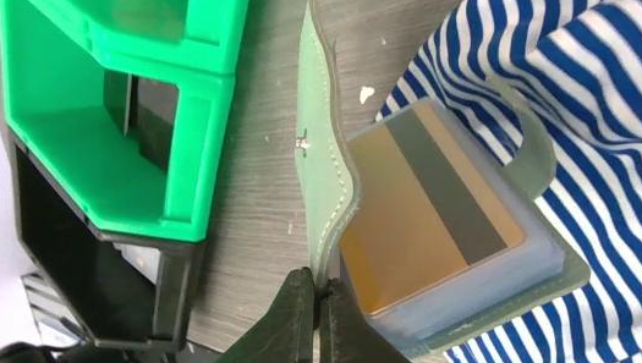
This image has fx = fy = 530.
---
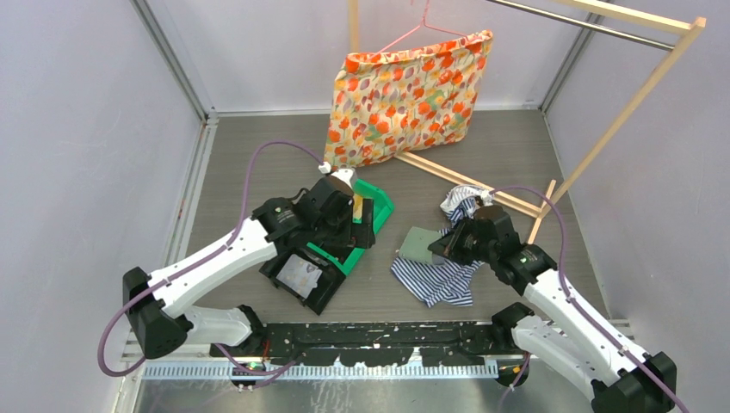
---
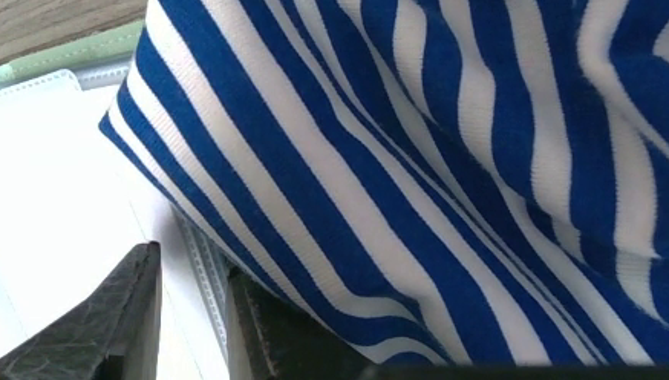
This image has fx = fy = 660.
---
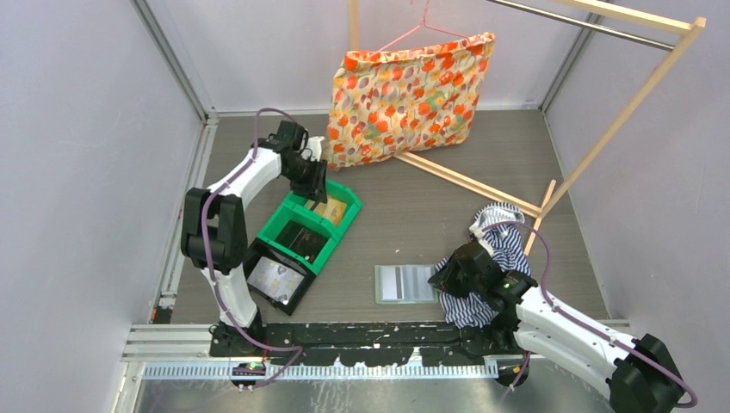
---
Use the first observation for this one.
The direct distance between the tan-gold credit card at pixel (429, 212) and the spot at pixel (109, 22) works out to 202 mm.
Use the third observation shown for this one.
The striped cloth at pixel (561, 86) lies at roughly 88 mm from the camera.
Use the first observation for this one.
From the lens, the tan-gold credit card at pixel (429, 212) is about 164 mm away.
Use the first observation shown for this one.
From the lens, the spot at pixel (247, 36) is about 316 mm away.
